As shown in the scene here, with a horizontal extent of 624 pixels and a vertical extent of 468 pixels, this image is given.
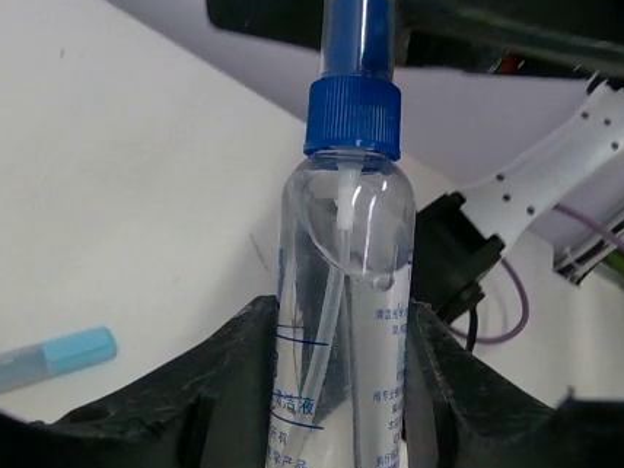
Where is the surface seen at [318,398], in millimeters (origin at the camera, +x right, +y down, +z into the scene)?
(2, 36, 124)

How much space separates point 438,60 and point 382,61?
0.071 m

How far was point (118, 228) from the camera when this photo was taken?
0.483 meters

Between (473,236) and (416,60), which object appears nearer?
(416,60)

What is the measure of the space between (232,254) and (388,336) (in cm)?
40.3

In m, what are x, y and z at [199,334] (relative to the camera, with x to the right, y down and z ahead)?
(-0.087, 0.078, 0.450)

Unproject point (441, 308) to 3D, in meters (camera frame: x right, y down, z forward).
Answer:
(0.098, 0.056, 0.427)

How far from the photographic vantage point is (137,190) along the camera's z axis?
20.35 inches

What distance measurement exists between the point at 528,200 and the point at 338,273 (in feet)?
1.163

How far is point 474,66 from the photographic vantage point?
0.613 feet

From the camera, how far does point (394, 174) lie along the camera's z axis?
13.0cm

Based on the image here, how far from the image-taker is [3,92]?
1.709 feet

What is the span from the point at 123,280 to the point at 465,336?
0.331 metres

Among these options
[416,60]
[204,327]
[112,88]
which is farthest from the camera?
[112,88]

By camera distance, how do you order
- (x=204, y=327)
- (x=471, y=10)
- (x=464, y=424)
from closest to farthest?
1. (x=464, y=424)
2. (x=471, y=10)
3. (x=204, y=327)

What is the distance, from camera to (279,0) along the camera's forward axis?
0.544 feet

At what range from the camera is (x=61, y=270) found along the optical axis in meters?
0.434

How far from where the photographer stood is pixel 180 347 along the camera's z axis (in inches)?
17.13

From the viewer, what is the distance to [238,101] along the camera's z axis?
2.202 ft

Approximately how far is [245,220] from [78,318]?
0.608ft

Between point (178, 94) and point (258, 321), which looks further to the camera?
point (178, 94)

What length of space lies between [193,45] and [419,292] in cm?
46.5

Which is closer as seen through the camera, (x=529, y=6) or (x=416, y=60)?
(x=529, y=6)
